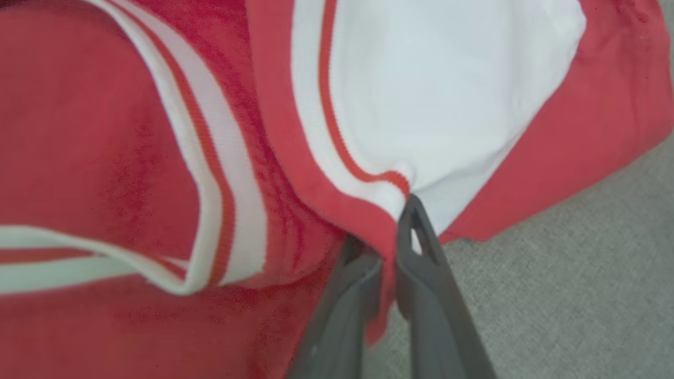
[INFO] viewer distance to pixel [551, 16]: 14.1 cm
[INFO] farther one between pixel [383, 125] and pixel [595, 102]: pixel [595, 102]
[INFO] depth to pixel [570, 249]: 13.5 cm
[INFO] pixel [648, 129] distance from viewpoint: 14.2 cm
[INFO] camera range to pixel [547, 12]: 14.1 cm
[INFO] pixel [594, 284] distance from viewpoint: 13.3 cm
